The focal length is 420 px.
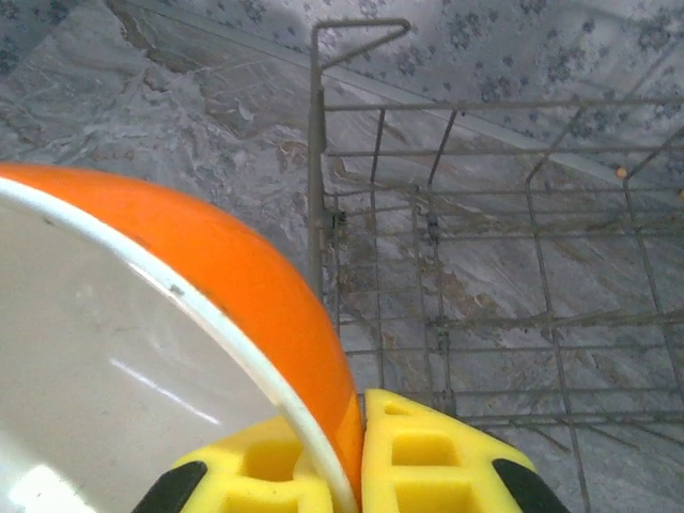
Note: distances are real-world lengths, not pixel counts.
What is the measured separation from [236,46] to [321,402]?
0.638 metres

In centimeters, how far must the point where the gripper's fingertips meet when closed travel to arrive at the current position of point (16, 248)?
8.6

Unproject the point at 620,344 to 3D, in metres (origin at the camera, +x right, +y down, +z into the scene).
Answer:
(0.290, 0.092, 0.433)

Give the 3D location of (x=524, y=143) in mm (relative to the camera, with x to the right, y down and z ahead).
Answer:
(235, -147, 539)

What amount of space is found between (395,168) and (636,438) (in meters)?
0.378

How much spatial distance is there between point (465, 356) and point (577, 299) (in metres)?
0.142

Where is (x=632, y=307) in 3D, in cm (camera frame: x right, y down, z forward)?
(31.3, 5.4, 44.8)

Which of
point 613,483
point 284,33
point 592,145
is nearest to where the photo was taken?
point 613,483

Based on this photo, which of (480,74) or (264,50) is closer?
(480,74)

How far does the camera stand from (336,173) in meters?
0.513

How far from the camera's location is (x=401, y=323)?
1.456 ft

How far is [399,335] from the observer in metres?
0.439

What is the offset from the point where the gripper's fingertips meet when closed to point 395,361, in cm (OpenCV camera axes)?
(5.3, 7.2, 33.6)

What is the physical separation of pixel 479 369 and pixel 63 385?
38.4 centimetres

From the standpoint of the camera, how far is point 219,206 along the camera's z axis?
0.497 m

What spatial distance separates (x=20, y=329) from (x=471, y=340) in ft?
1.310

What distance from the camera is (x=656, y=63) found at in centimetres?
40.5

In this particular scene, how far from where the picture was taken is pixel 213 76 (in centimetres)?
57.2

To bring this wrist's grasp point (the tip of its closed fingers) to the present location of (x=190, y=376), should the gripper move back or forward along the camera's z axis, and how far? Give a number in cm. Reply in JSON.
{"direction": "forward", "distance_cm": 3.3}

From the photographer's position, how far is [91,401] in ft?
0.409

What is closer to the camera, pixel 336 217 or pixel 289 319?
pixel 289 319

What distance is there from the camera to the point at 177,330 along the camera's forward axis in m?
0.121

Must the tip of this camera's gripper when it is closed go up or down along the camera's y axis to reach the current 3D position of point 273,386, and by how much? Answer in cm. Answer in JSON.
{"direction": "up", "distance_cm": 1.8}

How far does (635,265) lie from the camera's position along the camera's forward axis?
0.466 m

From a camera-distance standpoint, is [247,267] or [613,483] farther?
[613,483]

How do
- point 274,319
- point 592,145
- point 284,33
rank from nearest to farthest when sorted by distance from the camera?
point 274,319 → point 592,145 → point 284,33

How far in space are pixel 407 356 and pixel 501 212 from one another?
0.205 m
